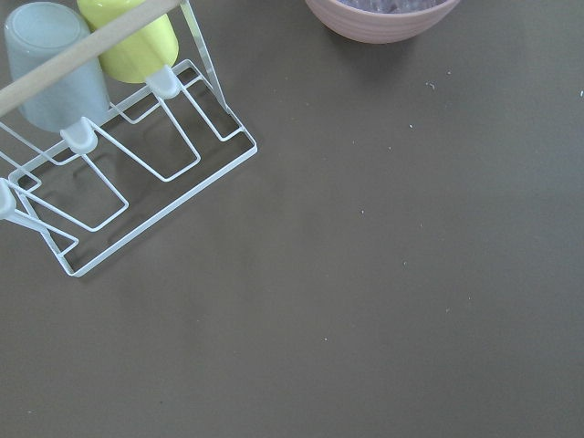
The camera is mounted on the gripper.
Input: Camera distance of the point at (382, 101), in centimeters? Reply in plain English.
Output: About 46.5 centimetres.
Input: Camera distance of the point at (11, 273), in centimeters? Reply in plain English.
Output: About 42.4 centimetres.
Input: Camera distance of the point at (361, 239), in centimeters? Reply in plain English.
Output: About 42.9 centimetres.
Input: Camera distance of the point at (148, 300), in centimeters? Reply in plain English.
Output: About 41.6 centimetres.
